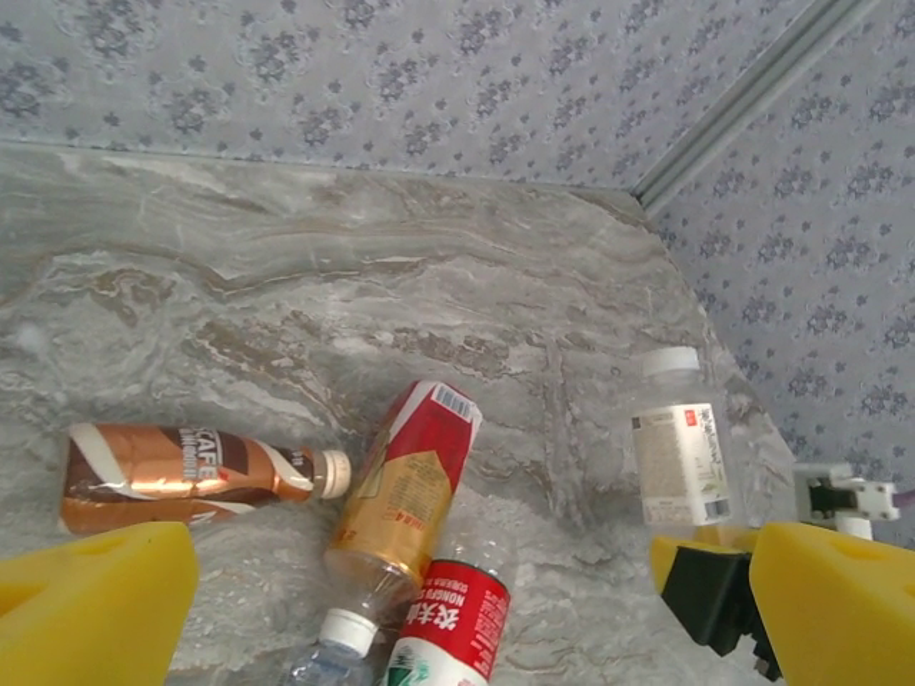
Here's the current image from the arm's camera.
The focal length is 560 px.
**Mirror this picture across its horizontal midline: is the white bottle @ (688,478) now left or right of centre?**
right

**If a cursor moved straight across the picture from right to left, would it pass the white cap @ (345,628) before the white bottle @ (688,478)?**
no

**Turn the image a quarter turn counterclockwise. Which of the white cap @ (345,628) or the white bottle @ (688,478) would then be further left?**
the white bottle

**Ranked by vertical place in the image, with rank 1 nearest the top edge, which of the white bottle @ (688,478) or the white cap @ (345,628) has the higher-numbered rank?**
the white cap

